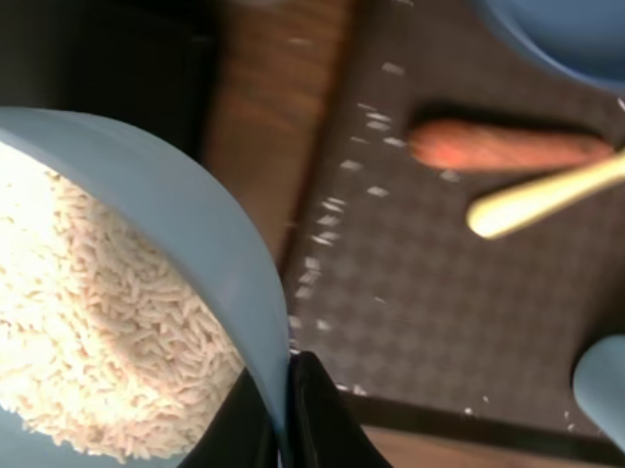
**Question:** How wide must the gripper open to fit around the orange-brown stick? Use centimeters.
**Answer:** 2.2 centimeters.

